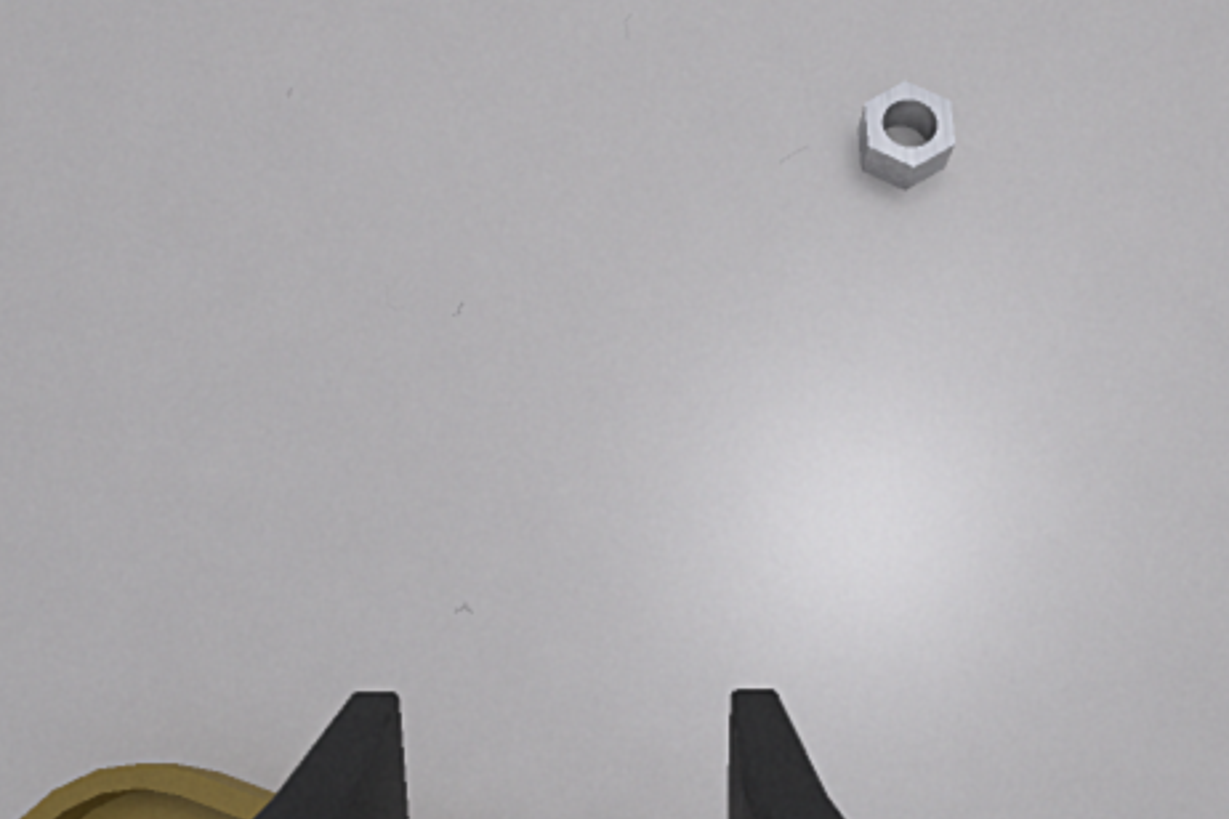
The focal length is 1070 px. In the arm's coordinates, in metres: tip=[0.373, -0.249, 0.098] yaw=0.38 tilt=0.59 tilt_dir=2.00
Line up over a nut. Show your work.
Nut: pixel (908, 115)
Spot straight below the gripper: (618, 768)
Error right in the image ≈ 0.055 m
Error up in the image ≈ 0.120 m
Image right, in the arm's axes = (cos(yaw), sin(yaw)) = (cos(0.38), sin(0.38)) = (0.929, 0.371)
Image up, in the arm's axes = (-sin(yaw), cos(yaw)) = (-0.371, 0.929)
Move = error right * image right + error up * image up = 0.055 * (0.929, 0.371) + 0.120 * (-0.371, 0.929) = (0.007, 0.132) m
Target = tip + move = (0.373, -0.249) + (0.007, 0.132) = (0.380, -0.117) m
Length of the move = sqrt(0.007^2 + 0.132^2) = 0.132 m
Already lined up (within 0.02 m)? 0.132 >= 0.02, so no
